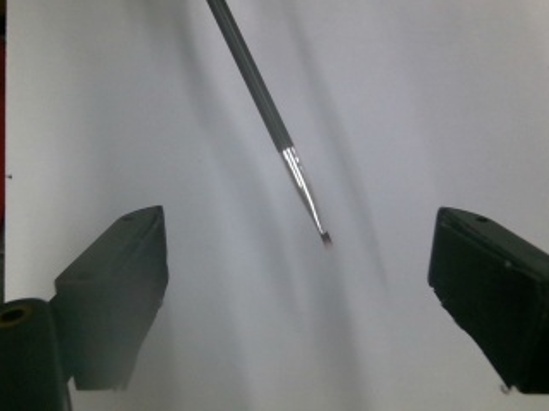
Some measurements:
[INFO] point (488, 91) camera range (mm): 185
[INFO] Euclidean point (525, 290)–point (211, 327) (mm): 127
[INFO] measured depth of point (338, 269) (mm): 169
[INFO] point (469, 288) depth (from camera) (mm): 82
